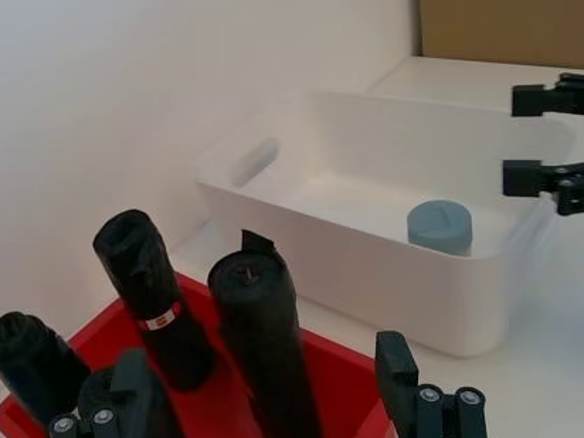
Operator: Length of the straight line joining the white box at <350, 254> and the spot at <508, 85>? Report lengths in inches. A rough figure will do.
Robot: 19 inches.
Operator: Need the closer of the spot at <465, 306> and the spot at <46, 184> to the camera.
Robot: The spot at <465, 306>.
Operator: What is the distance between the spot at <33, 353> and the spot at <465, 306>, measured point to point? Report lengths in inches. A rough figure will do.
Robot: 11 inches.
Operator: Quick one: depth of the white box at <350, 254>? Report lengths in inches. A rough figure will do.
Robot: 17 inches.
